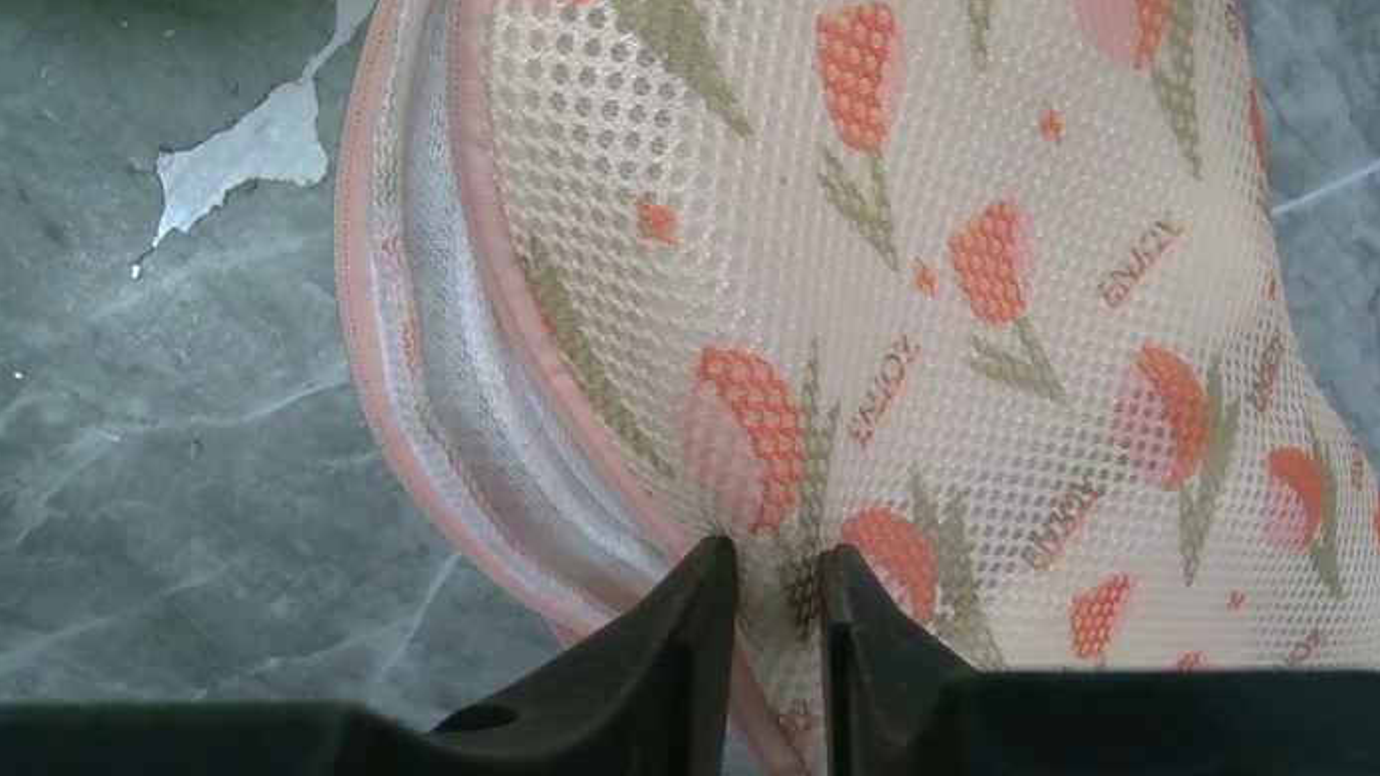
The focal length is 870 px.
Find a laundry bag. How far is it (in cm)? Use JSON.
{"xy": [810, 281], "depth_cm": 13.7}
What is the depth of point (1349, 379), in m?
0.250
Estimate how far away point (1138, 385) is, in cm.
17.1
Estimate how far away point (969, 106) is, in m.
0.145
